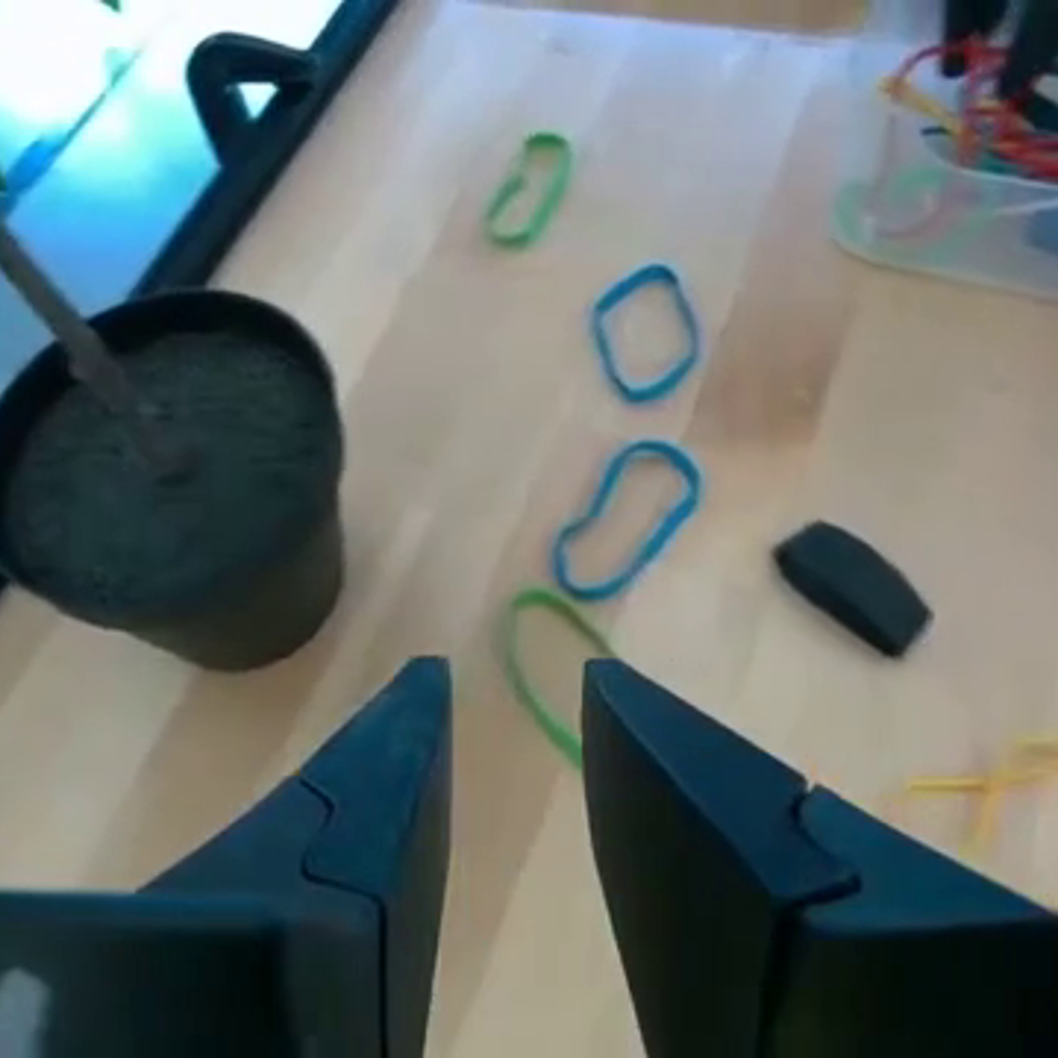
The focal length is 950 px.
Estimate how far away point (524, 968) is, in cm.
29.4
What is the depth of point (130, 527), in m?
0.30
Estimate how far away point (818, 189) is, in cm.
43.0
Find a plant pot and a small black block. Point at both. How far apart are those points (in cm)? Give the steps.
Plant pot: pixel (189, 559), depth ≈ 29.0 cm
Small black block: pixel (836, 568), depth ≈ 32.3 cm
Difference across the image ≈ 21.3 cm
Depth difference = 32.3 - 29.0 = 3.3 cm
Total distance = sqrt(difference across the image^2 + depth difference^2) = sqrt(21.3^2 + 3.3^2) = 21.6 cm
